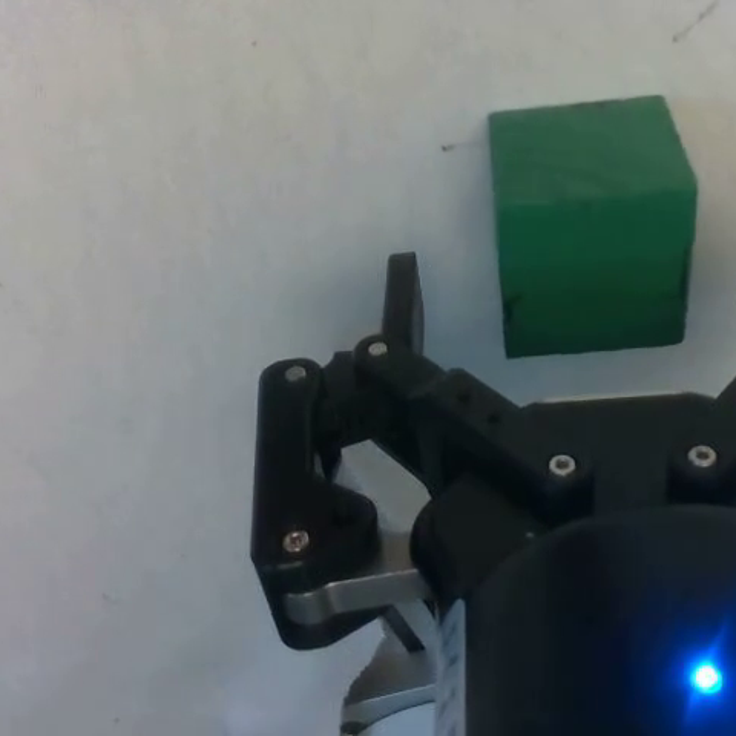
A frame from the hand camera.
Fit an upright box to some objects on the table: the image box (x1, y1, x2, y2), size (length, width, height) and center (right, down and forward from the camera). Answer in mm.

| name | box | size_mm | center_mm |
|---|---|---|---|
| green cube | [489, 97, 698, 357] | [49, 48, 50] | [59, -40, 250] |

